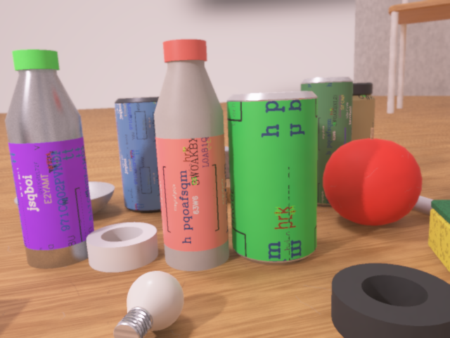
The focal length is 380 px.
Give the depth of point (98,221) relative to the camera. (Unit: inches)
Roughly 15.2 in.
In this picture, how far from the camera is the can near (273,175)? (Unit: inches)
Roughly 10.0 in.
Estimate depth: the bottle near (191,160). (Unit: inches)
Roughly 10.0 in.
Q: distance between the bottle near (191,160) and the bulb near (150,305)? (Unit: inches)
Roughly 3.9 in.
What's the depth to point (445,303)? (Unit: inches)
Roughly 7.2 in.
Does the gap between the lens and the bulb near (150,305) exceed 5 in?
Yes.
